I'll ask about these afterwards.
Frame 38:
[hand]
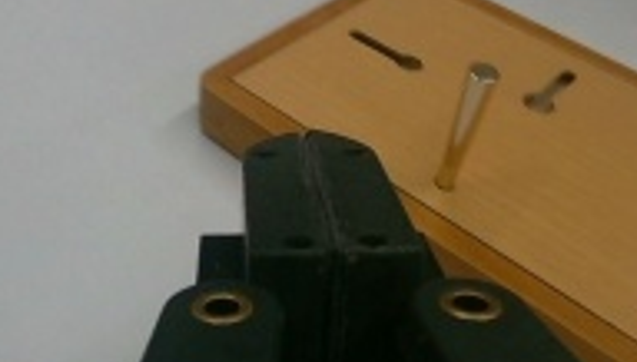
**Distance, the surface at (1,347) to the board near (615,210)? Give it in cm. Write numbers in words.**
Eighteen centimetres

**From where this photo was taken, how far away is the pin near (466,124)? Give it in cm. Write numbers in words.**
Twenty centimetres

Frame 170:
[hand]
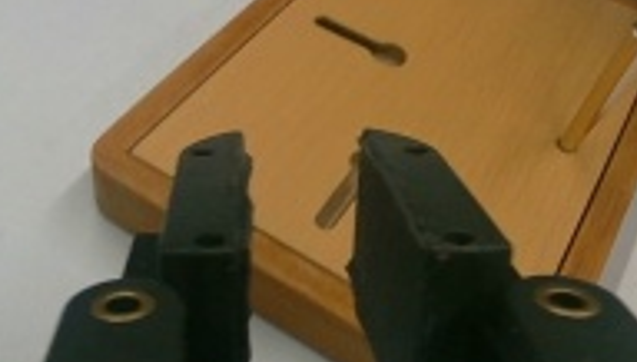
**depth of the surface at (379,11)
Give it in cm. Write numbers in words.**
Twenty-three centimetres

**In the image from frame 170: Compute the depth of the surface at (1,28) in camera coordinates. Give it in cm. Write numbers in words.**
Twenty-three centimetres

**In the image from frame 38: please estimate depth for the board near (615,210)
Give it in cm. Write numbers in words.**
Twenty-two centimetres

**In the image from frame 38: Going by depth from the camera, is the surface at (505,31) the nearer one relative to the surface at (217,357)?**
No

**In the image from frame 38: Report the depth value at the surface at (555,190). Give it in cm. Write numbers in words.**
Twenty-two centimetres

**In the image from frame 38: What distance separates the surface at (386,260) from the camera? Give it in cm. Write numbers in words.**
Eight centimetres

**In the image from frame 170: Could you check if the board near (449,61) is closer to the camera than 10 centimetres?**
No

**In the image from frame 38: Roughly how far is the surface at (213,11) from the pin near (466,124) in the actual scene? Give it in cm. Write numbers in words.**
Fourteen centimetres

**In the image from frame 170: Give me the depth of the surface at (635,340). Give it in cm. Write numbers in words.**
Seven centimetres

